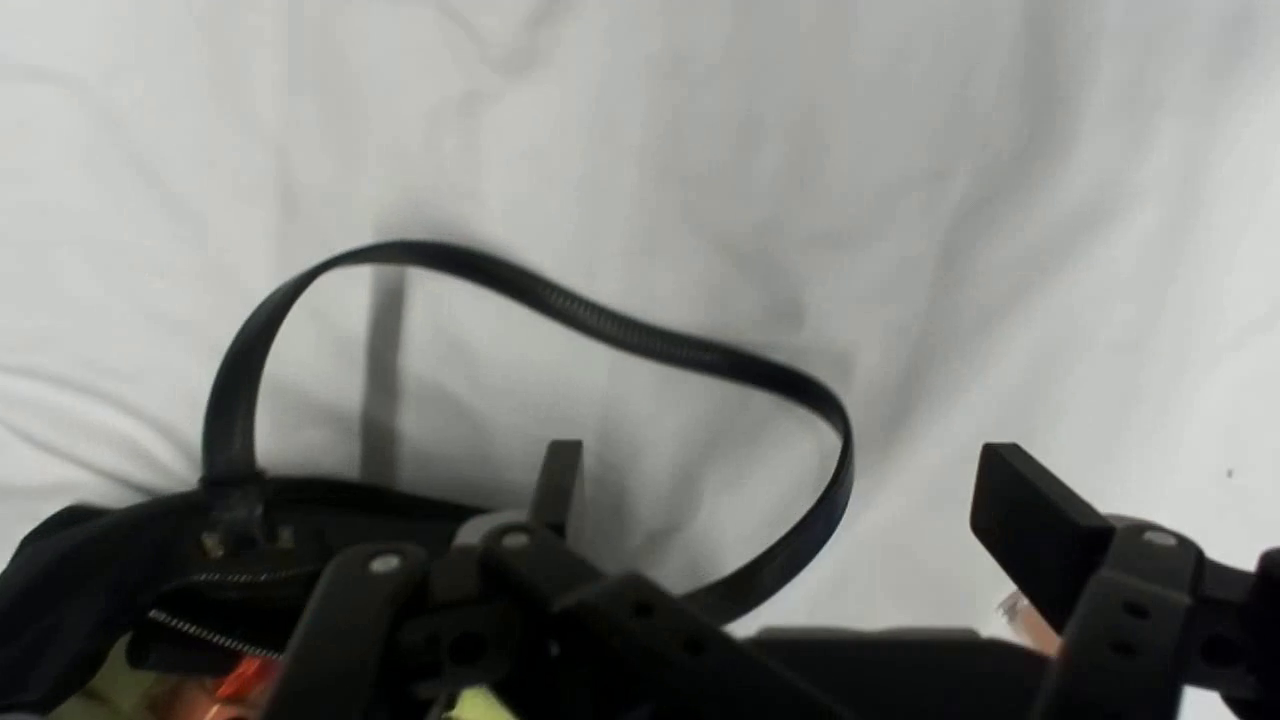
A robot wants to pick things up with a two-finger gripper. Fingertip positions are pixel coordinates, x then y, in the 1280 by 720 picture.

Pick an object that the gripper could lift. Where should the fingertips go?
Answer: [[784, 479], [812, 572]]

